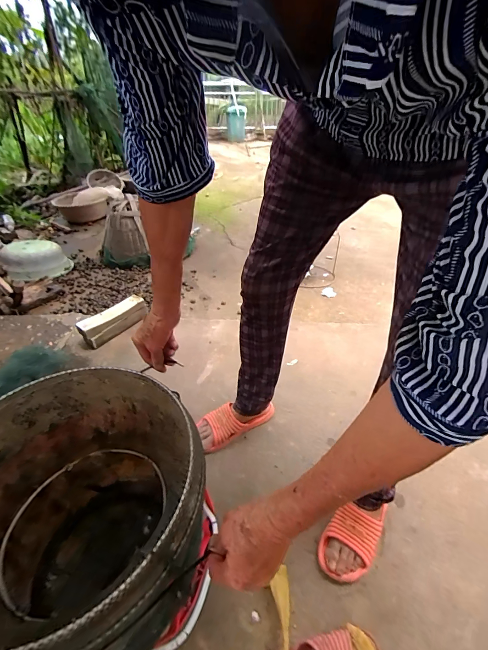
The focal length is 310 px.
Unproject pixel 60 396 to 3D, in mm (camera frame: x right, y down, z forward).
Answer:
(-278, 109, 463)

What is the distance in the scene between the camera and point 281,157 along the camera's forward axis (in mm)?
468

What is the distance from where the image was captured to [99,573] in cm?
46.0

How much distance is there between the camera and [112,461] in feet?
1.99

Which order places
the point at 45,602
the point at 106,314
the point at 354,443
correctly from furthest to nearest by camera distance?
the point at 106,314, the point at 45,602, the point at 354,443

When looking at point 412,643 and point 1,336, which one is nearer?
point 412,643

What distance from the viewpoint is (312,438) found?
2.525 ft

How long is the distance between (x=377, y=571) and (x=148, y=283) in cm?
138.2

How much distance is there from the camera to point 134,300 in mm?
1079

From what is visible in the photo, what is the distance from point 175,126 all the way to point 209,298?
1.14m

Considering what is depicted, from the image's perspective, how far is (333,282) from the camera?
1508mm

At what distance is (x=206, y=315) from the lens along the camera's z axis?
1303mm

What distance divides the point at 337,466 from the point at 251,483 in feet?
1.64

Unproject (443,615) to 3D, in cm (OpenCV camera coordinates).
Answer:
(34.0, 49.2, 52.2)

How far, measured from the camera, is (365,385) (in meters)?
0.88

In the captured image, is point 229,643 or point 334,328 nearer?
point 229,643

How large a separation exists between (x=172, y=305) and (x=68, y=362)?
0.62m

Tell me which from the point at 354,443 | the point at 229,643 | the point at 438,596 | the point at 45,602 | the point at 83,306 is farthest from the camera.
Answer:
the point at 83,306

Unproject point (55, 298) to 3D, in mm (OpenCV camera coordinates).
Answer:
(-863, -123, 1400)

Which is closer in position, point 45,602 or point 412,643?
point 45,602

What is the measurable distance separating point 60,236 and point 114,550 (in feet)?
7.18

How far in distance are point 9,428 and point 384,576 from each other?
0.68 meters

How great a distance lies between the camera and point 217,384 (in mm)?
888
